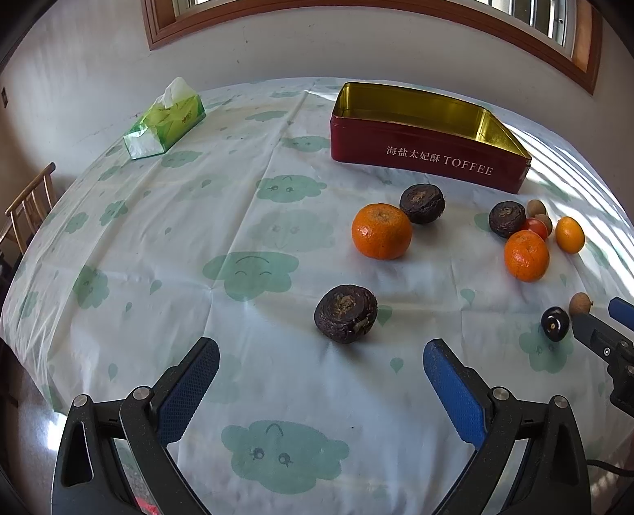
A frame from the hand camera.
What is the distance between the camera and the spot at pixel (x=396, y=304)?
(a) 460 millimeters (b) 153 millimeters (c) 319 millimeters (d) 221 millimeters
-> b
For this image, determine the depth of the spot at pixel (x=143, y=140).
(a) 567 millimeters (b) 158 millimeters (c) 299 millimeters
-> c
distance from camera to the spot at pixel (x=295, y=180)?
(a) 380 millimeters (b) 148 millimeters (c) 237 millimeters
-> c
the spot at pixel (x=122, y=151) vs the spot at pixel (x=324, y=284), which is further away
(a) the spot at pixel (x=122, y=151) (b) the spot at pixel (x=324, y=284)
-> a
Give me the range from the camera to the spot at pixel (x=373, y=382).
(a) 125 millimeters (b) 242 millimeters
-> a
